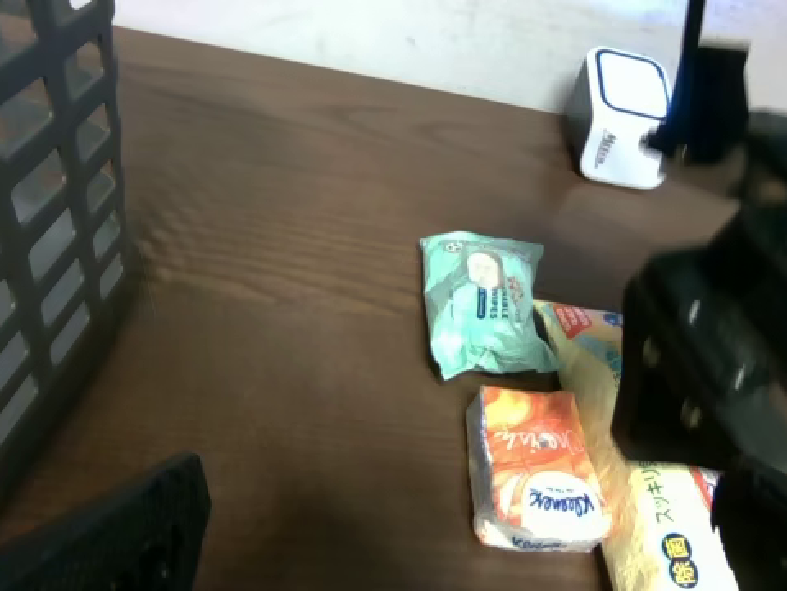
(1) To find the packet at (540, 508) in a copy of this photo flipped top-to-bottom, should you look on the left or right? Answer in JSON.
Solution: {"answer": "right"}
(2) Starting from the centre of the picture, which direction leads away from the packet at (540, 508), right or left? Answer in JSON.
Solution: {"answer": "left"}
